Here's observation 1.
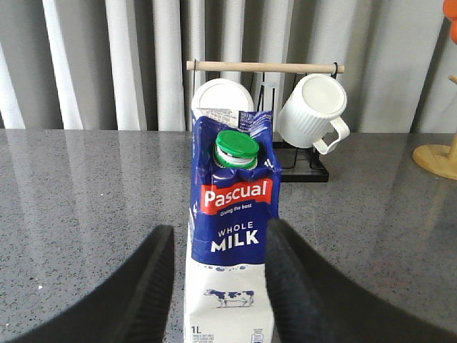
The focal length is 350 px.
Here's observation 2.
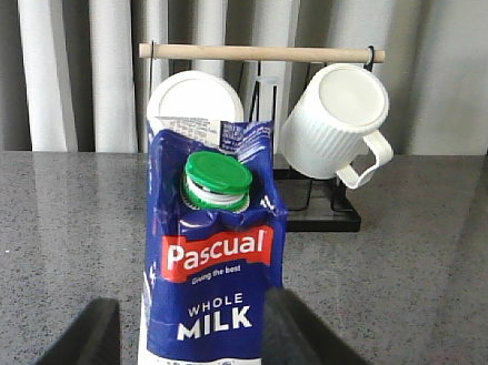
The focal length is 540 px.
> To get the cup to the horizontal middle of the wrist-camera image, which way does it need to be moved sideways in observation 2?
Left
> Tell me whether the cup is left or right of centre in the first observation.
Right
